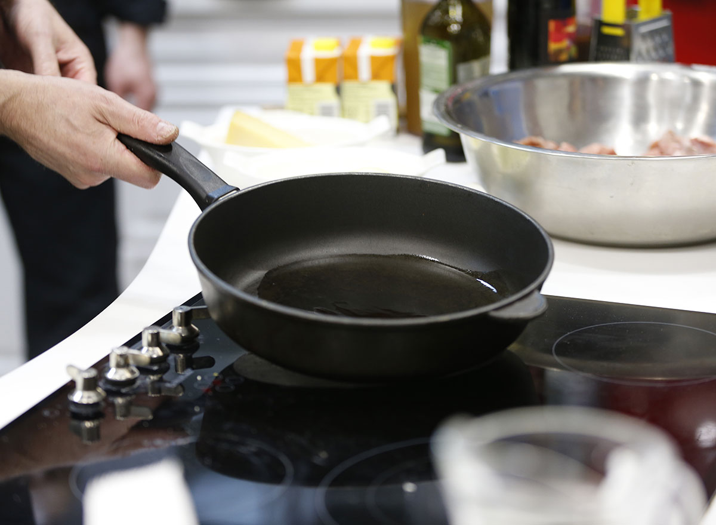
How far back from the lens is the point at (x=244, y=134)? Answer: 133.8 centimetres
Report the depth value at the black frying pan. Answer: 108.8 centimetres
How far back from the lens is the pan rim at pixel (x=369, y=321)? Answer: 87.7 centimetres
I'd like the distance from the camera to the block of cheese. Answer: 133.7 centimetres
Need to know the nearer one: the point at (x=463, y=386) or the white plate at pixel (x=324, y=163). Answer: the point at (x=463, y=386)
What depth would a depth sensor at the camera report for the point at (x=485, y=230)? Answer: 106.9 centimetres
